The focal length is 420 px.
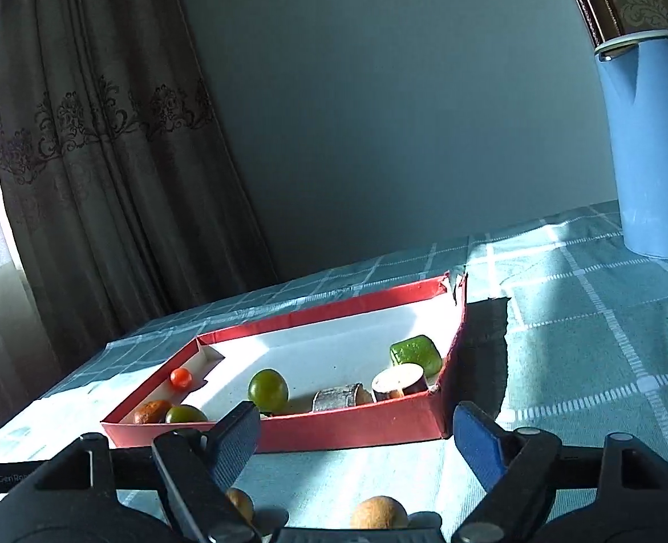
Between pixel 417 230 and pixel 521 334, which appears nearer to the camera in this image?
pixel 521 334

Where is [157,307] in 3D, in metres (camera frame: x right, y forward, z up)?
(-0.518, 1.172, -0.096)

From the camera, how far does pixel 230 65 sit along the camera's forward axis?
1400 mm

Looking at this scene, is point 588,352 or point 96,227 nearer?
point 588,352

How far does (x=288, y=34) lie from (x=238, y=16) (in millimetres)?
246

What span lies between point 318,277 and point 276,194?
2.609ft

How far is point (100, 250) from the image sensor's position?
1054mm

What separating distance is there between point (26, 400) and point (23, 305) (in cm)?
25.3

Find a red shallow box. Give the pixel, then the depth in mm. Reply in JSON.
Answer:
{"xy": [361, 423], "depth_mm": 244}

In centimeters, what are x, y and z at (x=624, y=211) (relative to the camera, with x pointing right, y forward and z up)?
(32.2, 39.4, 7.4)

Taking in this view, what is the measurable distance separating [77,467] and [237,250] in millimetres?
1478

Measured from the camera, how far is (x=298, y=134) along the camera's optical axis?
1356 millimetres

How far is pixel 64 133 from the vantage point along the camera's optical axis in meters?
0.980

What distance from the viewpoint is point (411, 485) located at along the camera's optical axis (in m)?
0.206

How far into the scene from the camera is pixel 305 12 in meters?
1.189

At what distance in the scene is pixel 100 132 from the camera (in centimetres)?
110.4

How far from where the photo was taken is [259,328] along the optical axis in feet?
1.589

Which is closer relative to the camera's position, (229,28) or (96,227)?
(96,227)
